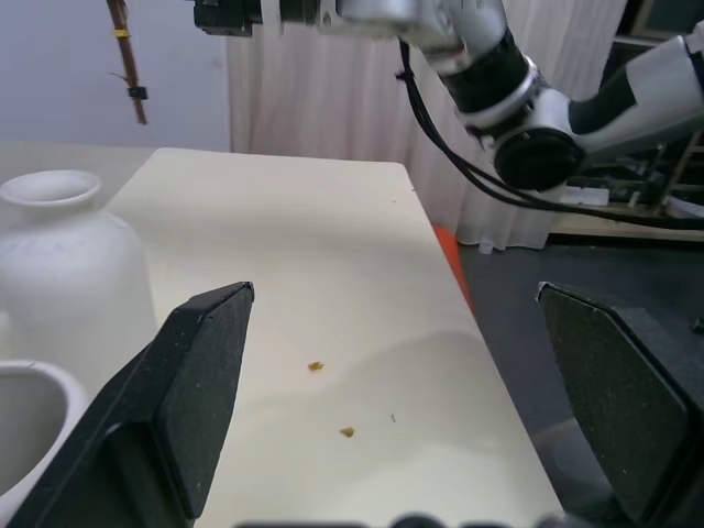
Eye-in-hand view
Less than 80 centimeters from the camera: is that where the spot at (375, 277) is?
yep
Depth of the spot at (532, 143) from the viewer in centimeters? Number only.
32.3
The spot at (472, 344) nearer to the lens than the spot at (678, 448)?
nope
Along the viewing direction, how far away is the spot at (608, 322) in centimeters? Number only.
7.8
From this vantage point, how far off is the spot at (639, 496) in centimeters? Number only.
7.0
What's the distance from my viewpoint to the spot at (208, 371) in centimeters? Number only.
7.5
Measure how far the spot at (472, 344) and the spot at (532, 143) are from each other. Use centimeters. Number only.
16.7
